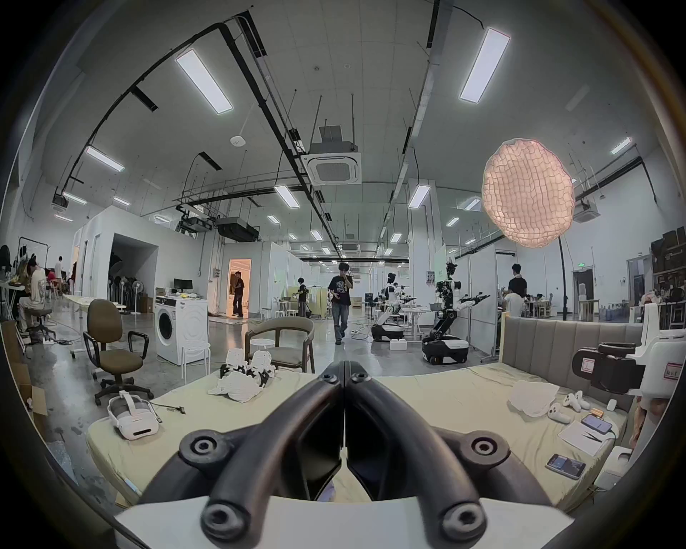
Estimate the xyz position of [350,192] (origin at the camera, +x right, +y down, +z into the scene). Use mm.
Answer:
(278, -3181, 7369)

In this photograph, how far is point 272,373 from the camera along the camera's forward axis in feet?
3.73

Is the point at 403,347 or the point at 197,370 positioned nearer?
the point at 197,370

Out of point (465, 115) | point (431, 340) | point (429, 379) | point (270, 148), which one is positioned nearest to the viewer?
point (429, 379)

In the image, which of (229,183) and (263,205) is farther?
(263,205)

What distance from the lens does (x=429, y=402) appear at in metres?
0.79

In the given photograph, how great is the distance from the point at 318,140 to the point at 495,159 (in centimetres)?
508.2

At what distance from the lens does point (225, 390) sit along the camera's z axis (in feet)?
2.50

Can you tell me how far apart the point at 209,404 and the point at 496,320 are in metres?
3.40

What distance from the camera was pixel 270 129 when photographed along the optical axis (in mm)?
4225

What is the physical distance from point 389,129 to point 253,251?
6.25 metres

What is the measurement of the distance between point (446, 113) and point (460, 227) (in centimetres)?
595.0

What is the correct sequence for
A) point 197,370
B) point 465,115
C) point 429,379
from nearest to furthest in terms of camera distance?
point 429,379
point 197,370
point 465,115

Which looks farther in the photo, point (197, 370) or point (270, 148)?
point (270, 148)

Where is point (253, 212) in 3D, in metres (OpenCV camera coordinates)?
(-3.695, -2.562, 7.597)

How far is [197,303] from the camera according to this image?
2.23 m

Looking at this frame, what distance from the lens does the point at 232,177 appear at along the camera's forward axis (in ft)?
20.31

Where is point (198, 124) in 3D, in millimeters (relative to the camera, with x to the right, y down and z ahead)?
(-3857, -4013, 3449)

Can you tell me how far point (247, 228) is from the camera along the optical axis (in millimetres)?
6875

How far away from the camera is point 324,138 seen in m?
4.75

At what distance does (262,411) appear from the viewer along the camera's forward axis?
697 mm

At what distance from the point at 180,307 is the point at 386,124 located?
5649 millimetres

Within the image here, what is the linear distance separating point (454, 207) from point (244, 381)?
8.49 m
